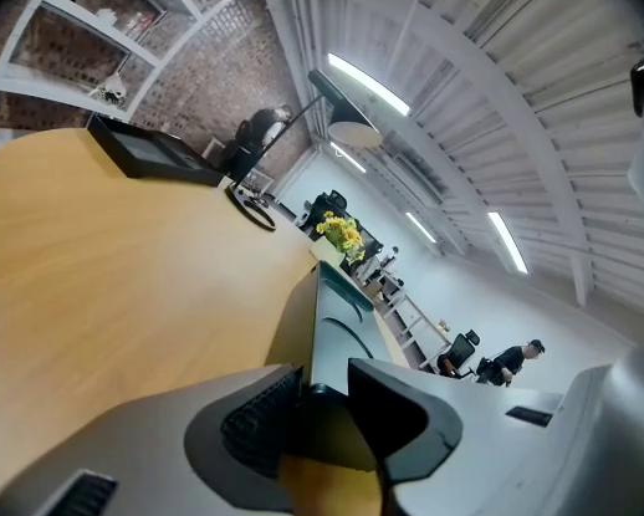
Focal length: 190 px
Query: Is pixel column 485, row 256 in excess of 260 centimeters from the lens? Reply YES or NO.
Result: YES
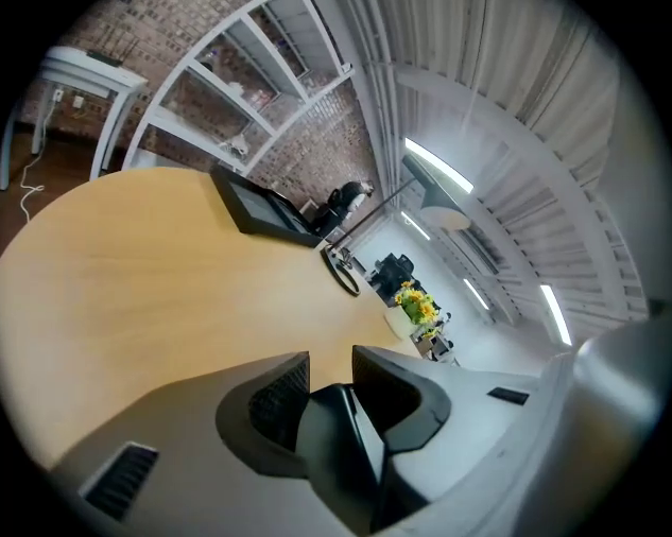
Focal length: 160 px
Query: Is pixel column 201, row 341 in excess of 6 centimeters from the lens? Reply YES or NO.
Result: YES
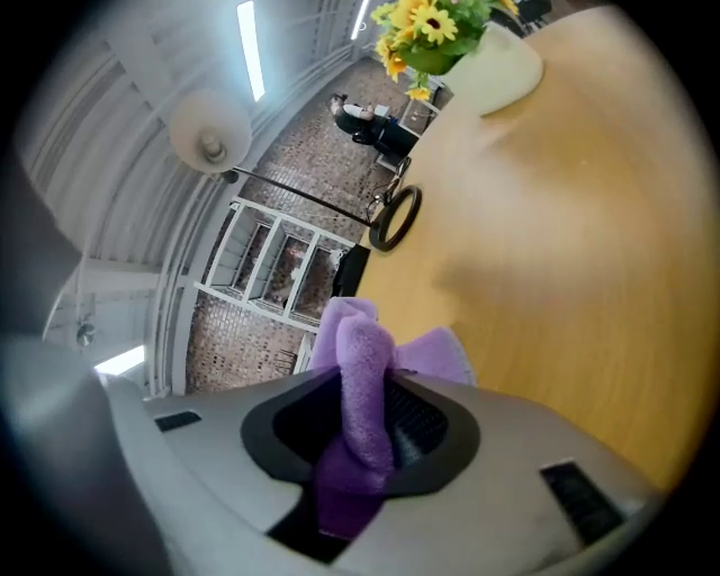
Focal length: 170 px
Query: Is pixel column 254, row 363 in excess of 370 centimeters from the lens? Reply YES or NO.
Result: NO
